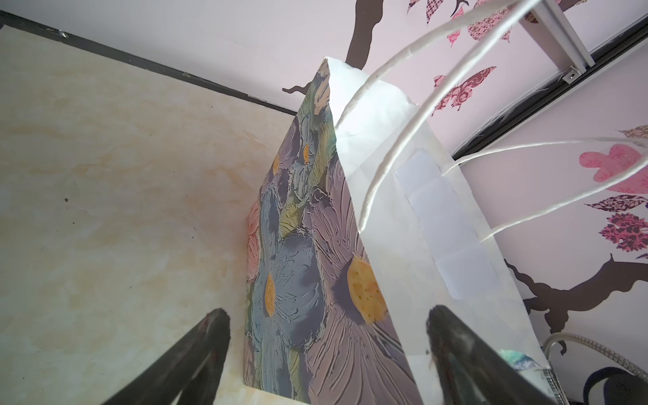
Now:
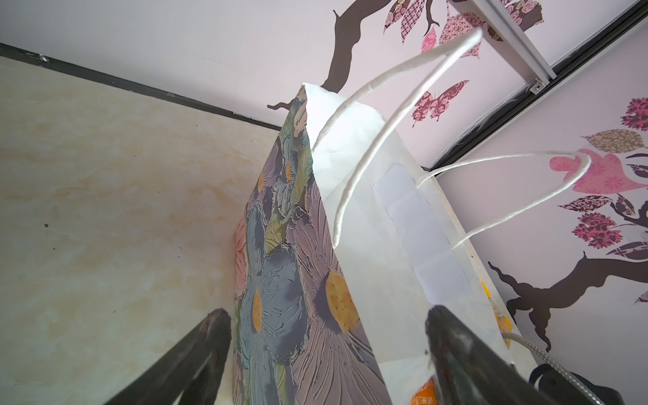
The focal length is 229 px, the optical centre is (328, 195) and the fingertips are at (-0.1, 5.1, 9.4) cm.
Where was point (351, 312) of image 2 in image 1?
[378, 303]
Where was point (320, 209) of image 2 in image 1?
[344, 191]
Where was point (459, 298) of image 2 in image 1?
[486, 294]
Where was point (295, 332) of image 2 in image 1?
[310, 319]
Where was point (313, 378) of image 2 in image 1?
[329, 368]
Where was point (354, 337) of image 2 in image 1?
[380, 329]
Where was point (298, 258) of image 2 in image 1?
[316, 243]
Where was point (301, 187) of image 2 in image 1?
[322, 167]
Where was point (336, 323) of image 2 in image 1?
[359, 313]
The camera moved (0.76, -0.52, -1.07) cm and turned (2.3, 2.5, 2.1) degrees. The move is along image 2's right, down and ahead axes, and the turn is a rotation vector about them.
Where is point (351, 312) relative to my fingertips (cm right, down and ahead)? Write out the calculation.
Match in image 1: (378, 303)
Lens distortion: small
With the camera's turn undone = (378, 303) rotated by (-2.3, -2.5, -2.1) degrees = (373, 312)
Shift in x = 373 − 351 = 22 px
Pixels from centre = 373 − 328 = 45 px
Depth = (focal length × move right − pixels from centre × move ahead) ÷ shift = (229 × 0.76 − 45 × (-1.07)) ÷ 22 = (174.04 − (-48.15)) ÷ 22 = 222.19 ÷ 22 = 10.1 cm
Right of the camera ≈ 1.0 cm
Down from the camera ≈ 4.8 cm
From the fingertips = (right, down, depth) − fingertips = (1.0, 4.8, 10.1) − (-0.1, 5.1, 9.4) = (1.1, -0.3, 0.7) cm
Between the fingers? maybe
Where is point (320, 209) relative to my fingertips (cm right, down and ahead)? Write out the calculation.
Match in image 1: (344, 191)
Lens distortion: small
With the camera's turn undone = (344, 191) rotated by (-2.3, -2.5, -2.1) degrees = (334, 200)
Shift in x = 334 − 320 = 14 px
Pixels from centre = 334 − 328 = 6 px
Depth = (focal length × move right − pixels from centre × move ahead) ÷ shift = (229 × 0.76 − 6 × (-1.07)) ÷ 14 = (174.04 − (-6.42)) ÷ 14 = 180.46 ÷ 14 = 12.9 cm
Right of the camera = (x − centre x) × depth ÷ focal length = (320 − 328) × 12.9 ÷ 229 = -0.5 cm
Down from the camera = (y − centre y) × depth ÷ focal length = (209 − 195) × 12.9 ÷ 229 = 0.8 cm
From the fingertips = (right, down, depth) − fingertips = (-0.5, 0.8, 12.9) − (-0.1, 5.1, 9.4) = (-0.4, -4.3, 3.5) cm
Between the fingers? no
